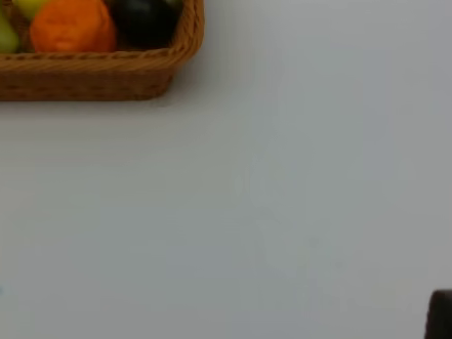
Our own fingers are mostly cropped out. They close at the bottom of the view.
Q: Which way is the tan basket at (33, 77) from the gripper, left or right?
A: left
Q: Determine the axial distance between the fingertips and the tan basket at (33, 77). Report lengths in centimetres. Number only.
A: 40
